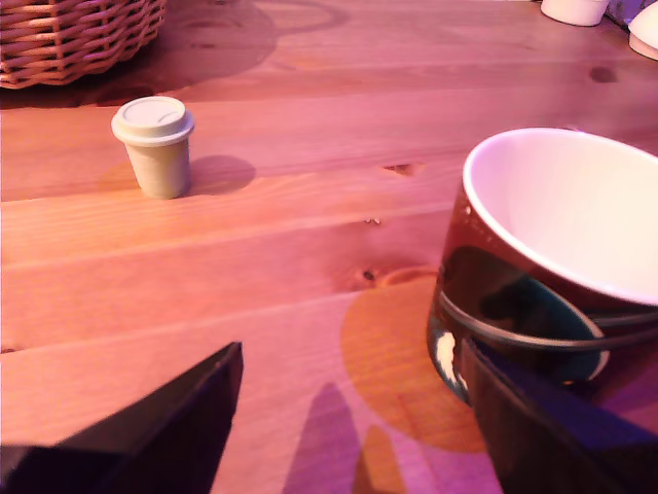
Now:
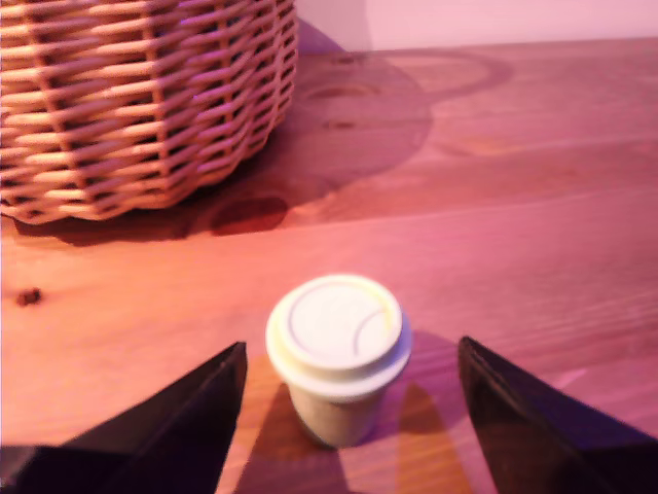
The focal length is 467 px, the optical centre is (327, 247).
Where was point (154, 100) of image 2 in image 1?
[50, 3]
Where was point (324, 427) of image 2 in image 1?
[150, 182]
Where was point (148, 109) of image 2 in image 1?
[46, 8]
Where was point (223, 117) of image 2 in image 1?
[101, 21]
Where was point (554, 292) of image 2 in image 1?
[316, 141]
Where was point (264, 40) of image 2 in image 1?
out of view
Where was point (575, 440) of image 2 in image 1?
on the gripper
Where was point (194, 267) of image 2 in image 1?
[82, 122]
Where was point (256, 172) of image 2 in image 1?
[134, 72]
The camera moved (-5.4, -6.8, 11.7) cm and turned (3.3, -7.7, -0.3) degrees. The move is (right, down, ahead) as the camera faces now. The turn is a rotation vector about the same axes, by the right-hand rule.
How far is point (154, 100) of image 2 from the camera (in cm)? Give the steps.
In image 1: (50, 3)
Lens distortion: small
With the camera's turn undone = (50, 3) rotated by (-3.3, 7.7, 0.3) degrees = (136, 49)
Shift in y = 49 − 100 = -51 px
Pixels from centre = 49 − 247 = -198 px
Depth = (focal length × move down − pixels from centre × move ahead) / shift = (467 × (-6.8) − (-198) × 11.7) / (-51) = (-3175.6 − (-2316.6)) / (-51) = -859 / (-51) = 16.8 cm
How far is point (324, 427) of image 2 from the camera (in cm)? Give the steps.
In image 1: (150, 182)
Lens distortion: small
With the camera's turn undone = (150, 182) rotated by (-3.3, 7.7, 0.3) degrees = (220, 211)
Shift in y = 211 − 427 = -216 px
Pixels from centre = 211 − 247 = -36 px
Depth = (focal length × move down − pixels from centre × move ahead) / shift = (467 × (-6.8) − (-36) × 11.7) / (-216) = (-3175.6 − (-421.2)) / (-216) = -2754.4 / (-216) = 12.8 cm
